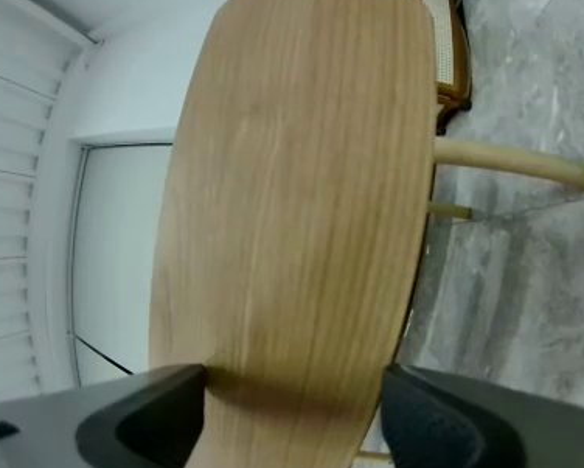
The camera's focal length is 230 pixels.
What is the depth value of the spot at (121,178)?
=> That's 156.0 centimetres.
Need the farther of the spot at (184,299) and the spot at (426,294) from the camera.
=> The spot at (426,294) is more distant.
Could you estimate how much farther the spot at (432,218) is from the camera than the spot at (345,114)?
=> Close to 78.6 centimetres.
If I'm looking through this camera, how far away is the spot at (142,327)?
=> 145.3 centimetres, roughly.
